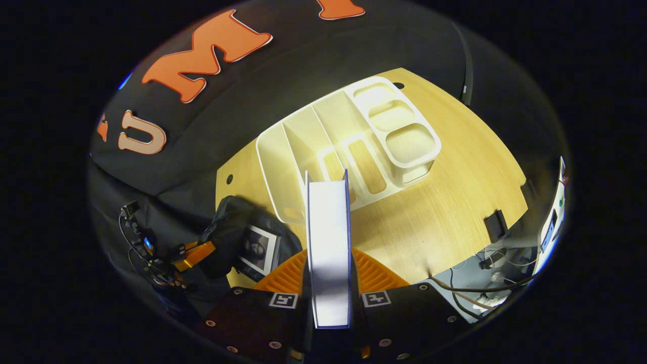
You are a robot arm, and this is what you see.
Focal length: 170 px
Q1. How much more distant than the point at column 346, row 245 is the point at column 222, row 257?
A1. 7.8 inches

Q2. How much is the distance from the point at column 358, row 292 to the point at column 346, row 245?
A2. 2.0 inches

Q3. distance camera the point at column 223, row 255
A3. 12.9 inches

Q4. Okay, the point at column 358, row 292 versus the point at column 265, row 231: which one's closer to the camera?
A4. the point at column 358, row 292

